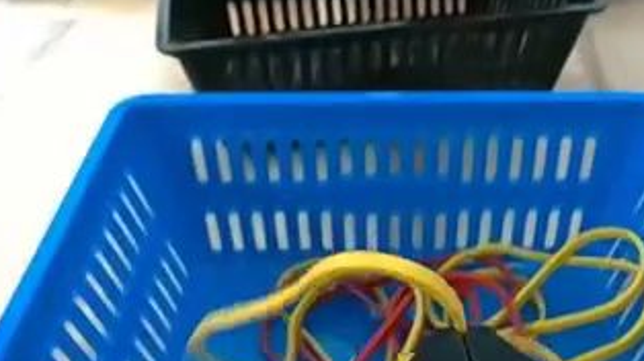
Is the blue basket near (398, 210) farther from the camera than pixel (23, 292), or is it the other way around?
the blue basket near (398, 210)

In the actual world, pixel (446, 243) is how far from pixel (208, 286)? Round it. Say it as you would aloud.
three inches

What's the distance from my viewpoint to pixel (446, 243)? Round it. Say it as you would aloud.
eight inches

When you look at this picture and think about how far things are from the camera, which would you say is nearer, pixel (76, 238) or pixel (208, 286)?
pixel (76, 238)

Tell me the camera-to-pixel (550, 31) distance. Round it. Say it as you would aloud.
nine inches

